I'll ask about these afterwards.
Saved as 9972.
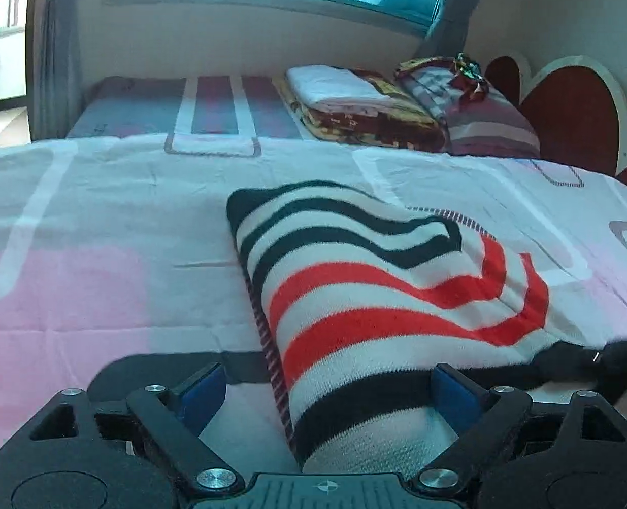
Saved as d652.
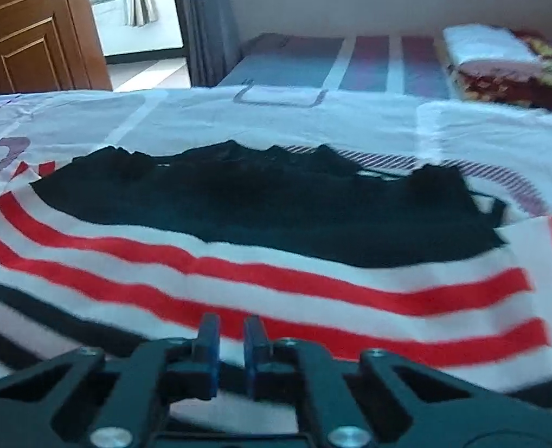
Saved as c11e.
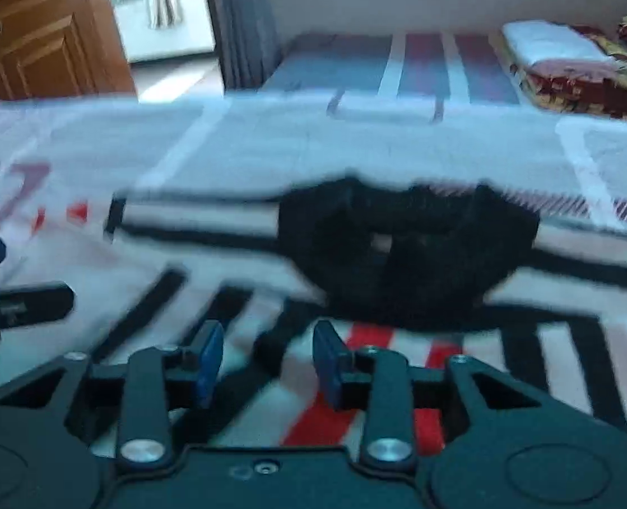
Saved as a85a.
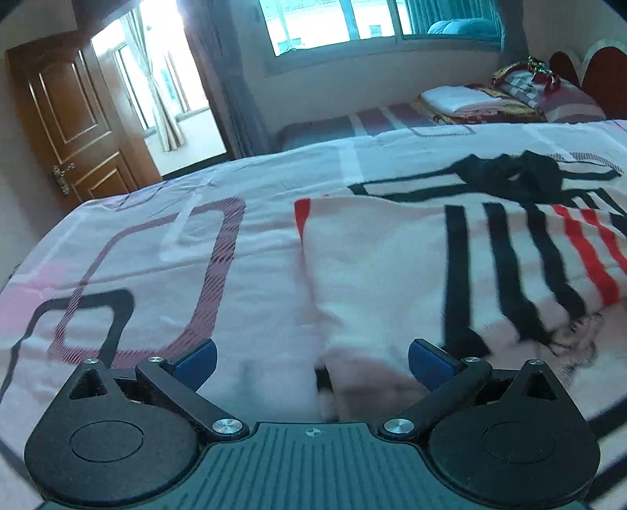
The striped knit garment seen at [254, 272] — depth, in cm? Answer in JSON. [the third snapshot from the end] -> {"estimate_cm": 23.7}
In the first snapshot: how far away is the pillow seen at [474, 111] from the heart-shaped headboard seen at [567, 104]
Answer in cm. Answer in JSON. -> {"estimate_cm": 54.2}
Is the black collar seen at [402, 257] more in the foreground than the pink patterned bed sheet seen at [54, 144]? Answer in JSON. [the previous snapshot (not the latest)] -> {"estimate": true}
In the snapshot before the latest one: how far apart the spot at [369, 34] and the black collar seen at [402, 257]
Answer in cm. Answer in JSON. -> {"estimate_cm": 170.3}
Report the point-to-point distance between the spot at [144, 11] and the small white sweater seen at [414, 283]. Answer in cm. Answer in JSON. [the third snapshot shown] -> {"estimate_cm": 382.6}
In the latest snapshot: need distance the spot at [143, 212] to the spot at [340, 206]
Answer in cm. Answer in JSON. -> {"estimate_cm": 36.1}
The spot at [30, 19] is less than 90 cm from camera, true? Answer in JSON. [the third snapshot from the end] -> {"estimate": false}
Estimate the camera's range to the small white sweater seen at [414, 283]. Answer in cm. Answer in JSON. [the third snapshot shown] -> {"estimate_cm": 21.0}
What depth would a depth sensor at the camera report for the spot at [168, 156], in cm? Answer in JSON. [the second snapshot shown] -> {"estimate_cm": 37.2}
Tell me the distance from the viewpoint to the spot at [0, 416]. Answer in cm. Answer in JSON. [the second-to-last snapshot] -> {"estimate_cm": 5.6}
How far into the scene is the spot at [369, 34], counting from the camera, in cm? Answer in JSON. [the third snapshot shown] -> {"estimate_cm": 162.4}
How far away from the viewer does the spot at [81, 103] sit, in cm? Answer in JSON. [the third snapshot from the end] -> {"estimate_cm": 53.1}
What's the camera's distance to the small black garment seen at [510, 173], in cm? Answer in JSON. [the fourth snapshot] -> {"estimate_cm": 26.4}
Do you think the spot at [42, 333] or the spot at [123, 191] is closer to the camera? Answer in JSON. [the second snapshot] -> {"estimate": "spot at [42, 333]"}
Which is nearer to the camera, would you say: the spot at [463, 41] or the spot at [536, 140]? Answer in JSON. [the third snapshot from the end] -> {"estimate": "spot at [536, 140]"}
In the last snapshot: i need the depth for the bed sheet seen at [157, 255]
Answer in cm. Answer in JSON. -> {"estimate_cm": 31.2}
